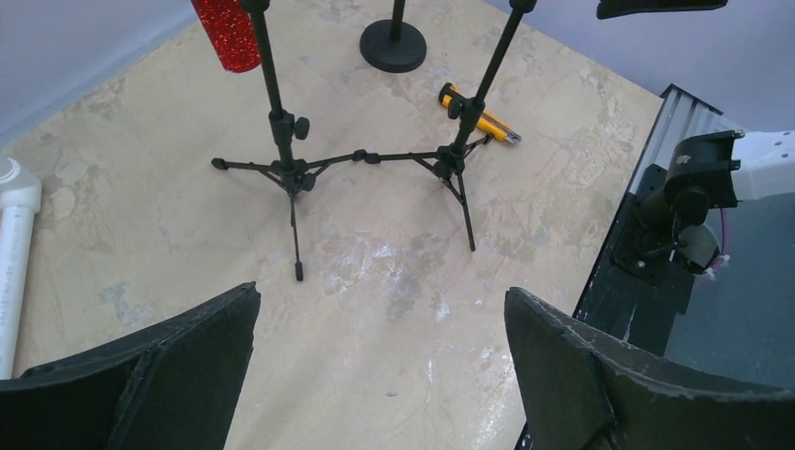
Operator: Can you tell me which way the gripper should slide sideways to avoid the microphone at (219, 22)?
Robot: right
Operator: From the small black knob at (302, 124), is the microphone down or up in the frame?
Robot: up
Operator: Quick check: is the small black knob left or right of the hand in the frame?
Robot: left
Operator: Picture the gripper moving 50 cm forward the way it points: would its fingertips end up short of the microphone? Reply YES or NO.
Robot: NO
